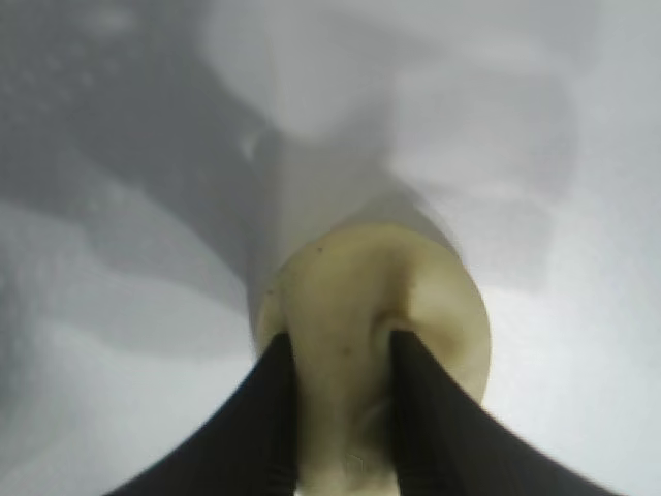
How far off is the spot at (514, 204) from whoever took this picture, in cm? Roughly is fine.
Approximately 13 cm

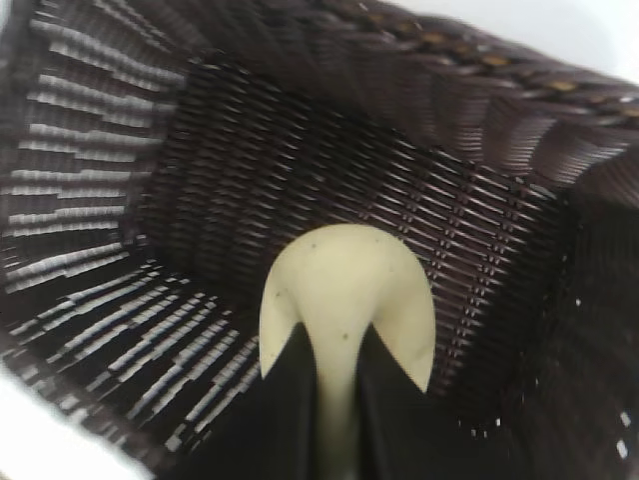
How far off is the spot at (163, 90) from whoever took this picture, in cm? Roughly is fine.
Approximately 26 cm

